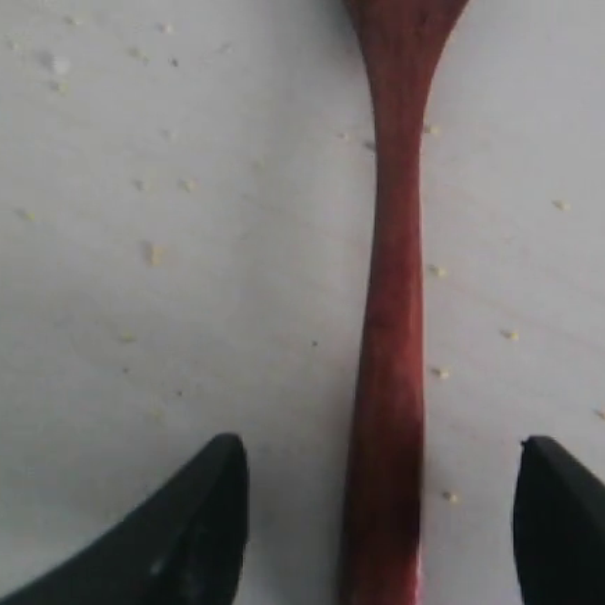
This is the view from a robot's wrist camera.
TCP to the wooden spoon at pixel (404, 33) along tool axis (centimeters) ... 5.2
